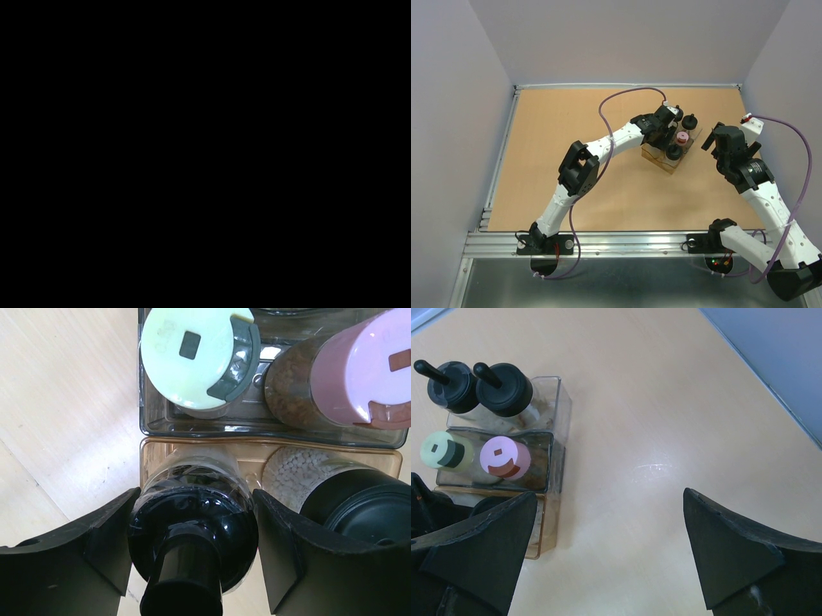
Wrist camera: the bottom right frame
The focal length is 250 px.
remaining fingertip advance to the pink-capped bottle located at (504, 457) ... 106 millimetres
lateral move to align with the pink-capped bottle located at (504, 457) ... 121 millimetres left
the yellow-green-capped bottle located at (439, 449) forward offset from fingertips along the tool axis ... 122 millimetres
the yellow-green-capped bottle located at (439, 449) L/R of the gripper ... Left
